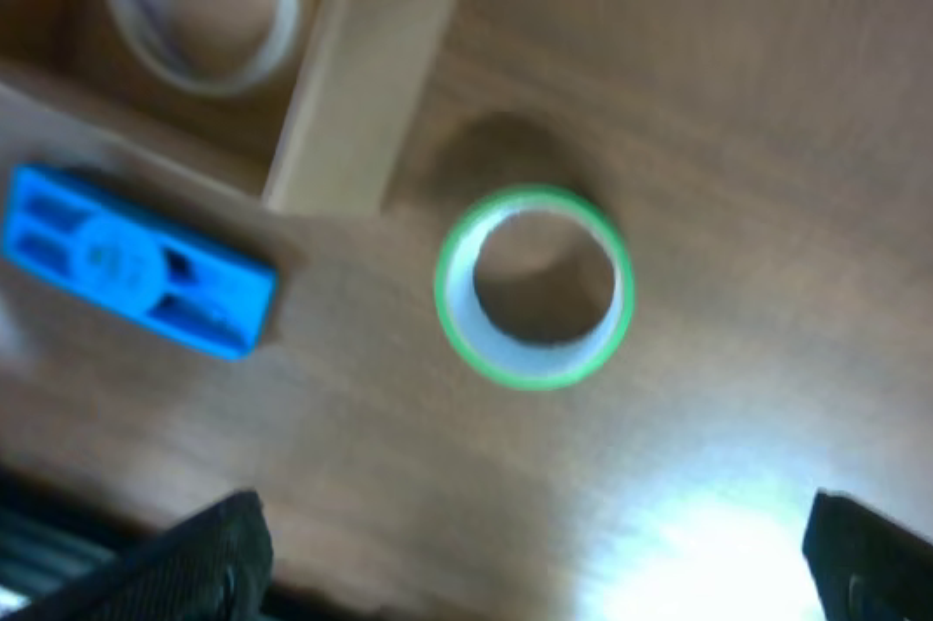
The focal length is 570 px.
To reach the blue case at (84, 238), the green tape roll would have to move horizontally in the image, toward the left.
the on-screen vertical direction for getting the green tape roll to the blue case at (84, 238) is up
